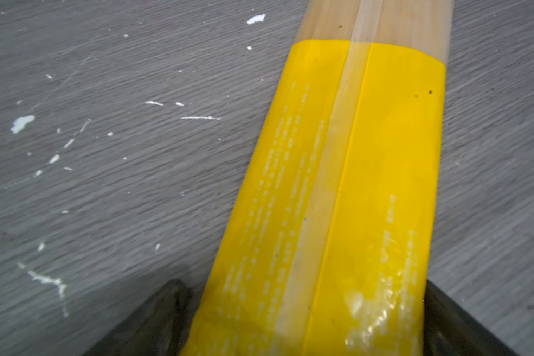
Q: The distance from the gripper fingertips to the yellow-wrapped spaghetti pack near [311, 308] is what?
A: ~1.8 centimeters
